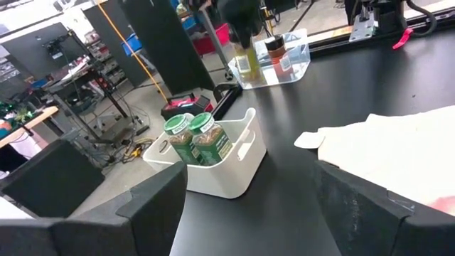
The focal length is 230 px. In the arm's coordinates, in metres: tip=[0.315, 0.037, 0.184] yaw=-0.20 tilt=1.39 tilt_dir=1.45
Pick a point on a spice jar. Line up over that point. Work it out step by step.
Spice jar: pixel (212, 142)
Where the gripper would land: below the image
Error right in the image ≈ -0.086 m
Error up in the image ≈ 0.219 m
Image right, in the arm's axes = (cos(yaw), sin(yaw)) = (cos(-0.20), sin(-0.20)) = (0.980, -0.199)
Image up, in the arm's axes = (-sin(yaw), cos(yaw)) = (0.199, 0.980)
Move = error right · image right + error up · image up = -0.086 · (0.980, -0.199) + 0.219 · (0.199, 0.980) = (-0.041, 0.232) m
Target = tip + move = (0.315, 0.037) + (-0.041, 0.232) = (0.274, 0.269) m
Length of the move = √((-0.041)² + 0.232²) = 0.236 m
Lined up before moving (within 0.02 m)? 0.236 ≥ 0.02, so no
